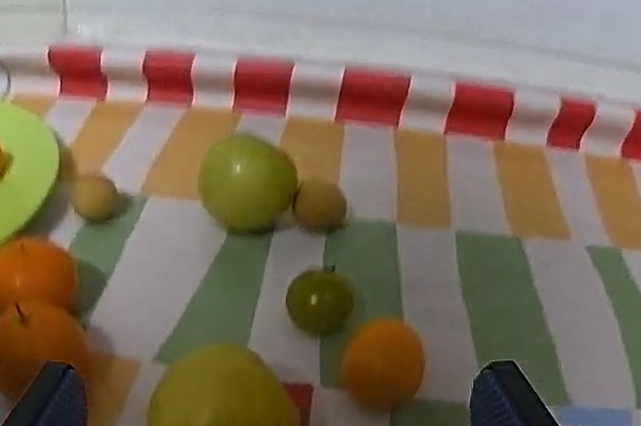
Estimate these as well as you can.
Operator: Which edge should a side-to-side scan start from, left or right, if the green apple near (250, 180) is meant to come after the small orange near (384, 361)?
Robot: right
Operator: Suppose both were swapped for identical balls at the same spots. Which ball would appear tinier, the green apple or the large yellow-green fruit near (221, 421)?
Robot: the green apple
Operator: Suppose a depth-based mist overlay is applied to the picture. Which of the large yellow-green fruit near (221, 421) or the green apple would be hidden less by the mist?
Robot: the large yellow-green fruit
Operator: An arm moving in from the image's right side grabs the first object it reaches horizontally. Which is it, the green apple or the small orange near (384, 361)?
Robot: the small orange
